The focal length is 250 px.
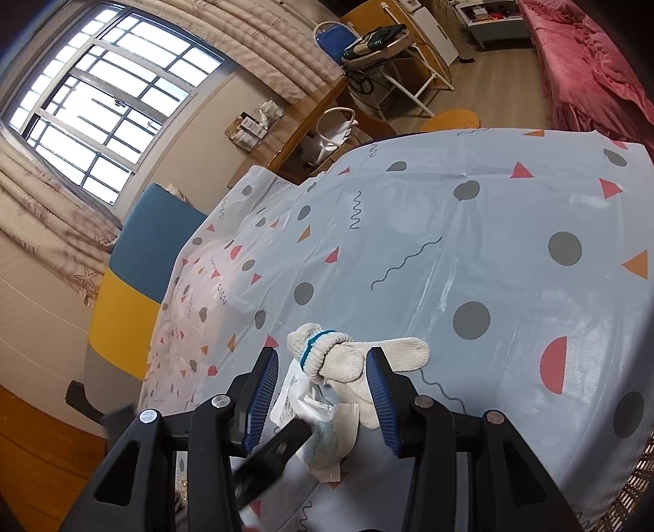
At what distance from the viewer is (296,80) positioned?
0.901m

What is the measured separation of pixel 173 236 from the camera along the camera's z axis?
799mm

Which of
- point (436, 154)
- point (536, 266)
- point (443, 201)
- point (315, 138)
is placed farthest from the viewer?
point (315, 138)

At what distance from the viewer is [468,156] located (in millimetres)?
226

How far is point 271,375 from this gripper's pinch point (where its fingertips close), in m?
0.035

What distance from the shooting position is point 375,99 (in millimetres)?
1200

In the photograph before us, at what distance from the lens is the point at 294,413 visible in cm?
20.7

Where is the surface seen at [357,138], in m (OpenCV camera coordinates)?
(0.133, -0.539, 0.803)

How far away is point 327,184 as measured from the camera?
1.345 ft

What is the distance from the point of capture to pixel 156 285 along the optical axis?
31.43 inches

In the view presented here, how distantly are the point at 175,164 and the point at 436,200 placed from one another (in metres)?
1.186

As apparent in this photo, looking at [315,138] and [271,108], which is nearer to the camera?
[315,138]

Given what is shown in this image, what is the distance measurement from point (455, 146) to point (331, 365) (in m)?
0.290

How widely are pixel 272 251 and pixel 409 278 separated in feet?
0.924

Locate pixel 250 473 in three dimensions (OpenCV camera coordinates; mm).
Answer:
(-39, 104, 106)

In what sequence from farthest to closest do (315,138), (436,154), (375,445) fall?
(315,138)
(436,154)
(375,445)

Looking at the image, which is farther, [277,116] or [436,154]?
[277,116]

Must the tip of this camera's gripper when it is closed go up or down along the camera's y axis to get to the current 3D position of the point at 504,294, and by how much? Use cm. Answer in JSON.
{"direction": "up", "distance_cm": 3.0}

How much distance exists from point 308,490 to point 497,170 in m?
0.378

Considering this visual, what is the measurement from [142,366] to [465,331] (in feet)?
3.711

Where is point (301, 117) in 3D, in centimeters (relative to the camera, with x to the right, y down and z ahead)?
(-6.9, -59.3, 73.9)

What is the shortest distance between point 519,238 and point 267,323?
1.076 feet

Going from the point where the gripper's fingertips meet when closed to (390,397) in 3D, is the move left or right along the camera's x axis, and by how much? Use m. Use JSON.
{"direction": "right", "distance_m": 0.024}

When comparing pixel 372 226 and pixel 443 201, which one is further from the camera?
pixel 372 226

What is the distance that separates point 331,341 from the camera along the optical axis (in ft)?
0.679

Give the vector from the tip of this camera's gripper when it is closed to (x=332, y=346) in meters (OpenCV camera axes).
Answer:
(0.009, 0.015, 0.079)

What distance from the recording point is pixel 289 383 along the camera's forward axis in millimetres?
248
